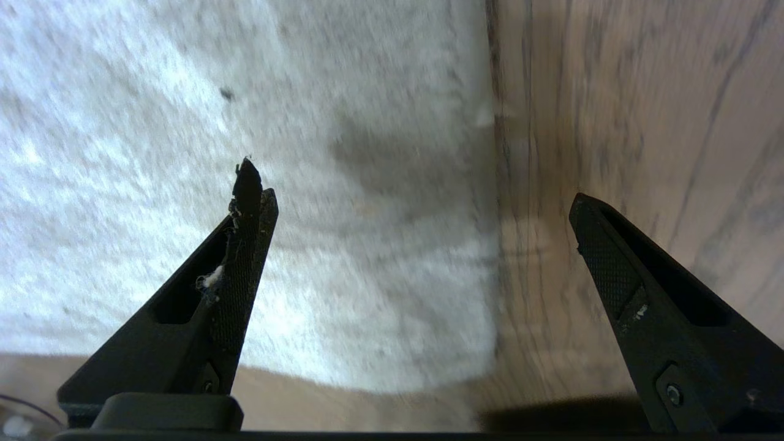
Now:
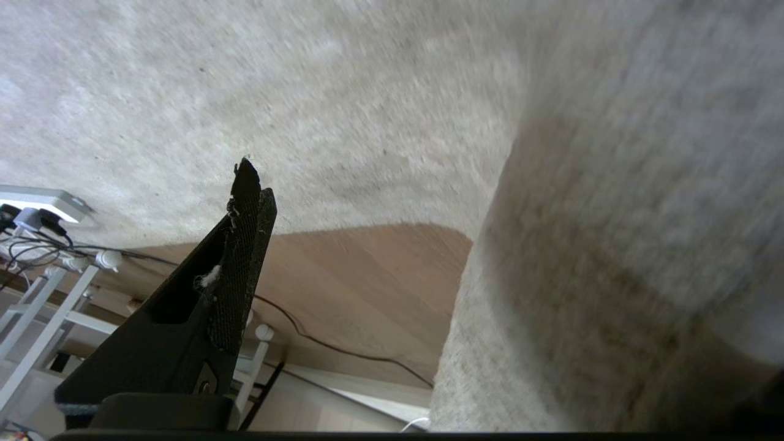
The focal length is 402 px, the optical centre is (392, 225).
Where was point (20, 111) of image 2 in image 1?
out of view
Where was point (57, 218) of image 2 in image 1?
out of view
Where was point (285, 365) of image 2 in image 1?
out of view
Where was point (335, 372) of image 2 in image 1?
out of view
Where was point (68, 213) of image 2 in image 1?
out of view
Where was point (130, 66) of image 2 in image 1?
out of view
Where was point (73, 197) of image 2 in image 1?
out of view
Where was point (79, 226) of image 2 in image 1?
out of view
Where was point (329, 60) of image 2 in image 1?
out of view
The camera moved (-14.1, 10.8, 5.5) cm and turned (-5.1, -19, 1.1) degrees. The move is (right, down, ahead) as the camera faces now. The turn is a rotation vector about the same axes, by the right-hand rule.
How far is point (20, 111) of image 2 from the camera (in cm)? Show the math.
In image 1: out of view, so can't triangulate
Estimated depth ≈ 46.9 cm
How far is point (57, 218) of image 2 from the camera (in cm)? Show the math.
In image 1: out of view, so can't triangulate
Estimated depth ≈ 69.4 cm
